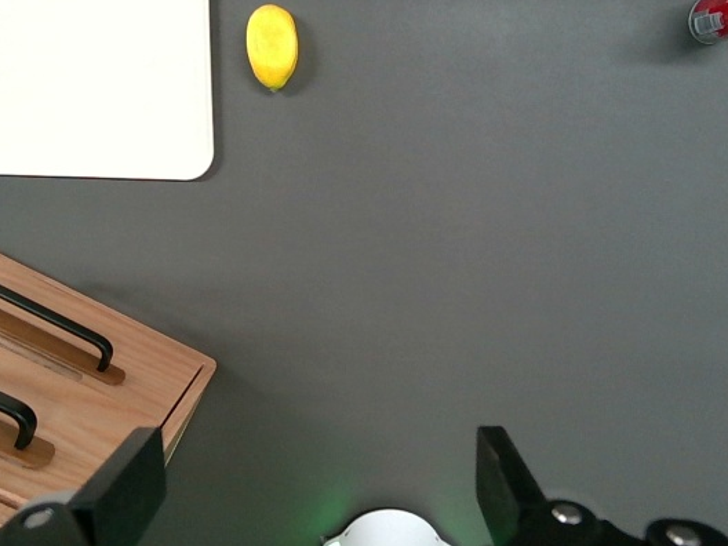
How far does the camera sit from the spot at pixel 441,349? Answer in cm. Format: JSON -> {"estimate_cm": 68.9}
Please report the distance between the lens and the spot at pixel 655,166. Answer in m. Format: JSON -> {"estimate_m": 0.630}
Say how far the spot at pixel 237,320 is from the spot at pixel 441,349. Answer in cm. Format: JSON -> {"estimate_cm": 26.2}
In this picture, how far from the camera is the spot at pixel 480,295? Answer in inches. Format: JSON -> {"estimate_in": 26.4}
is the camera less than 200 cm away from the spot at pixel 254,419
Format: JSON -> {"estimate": true}
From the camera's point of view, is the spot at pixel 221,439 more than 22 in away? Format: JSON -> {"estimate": true}
